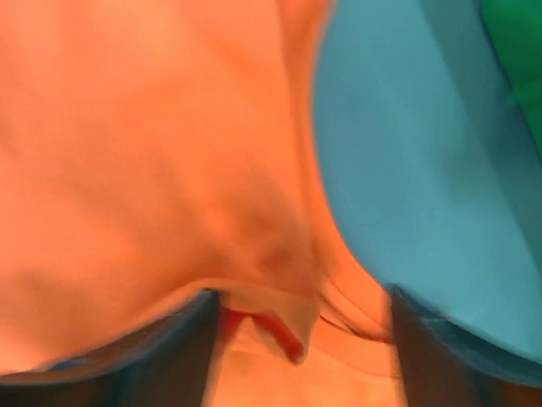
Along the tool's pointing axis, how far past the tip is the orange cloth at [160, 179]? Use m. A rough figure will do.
Something like 0.05 metres.
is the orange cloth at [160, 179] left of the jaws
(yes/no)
yes
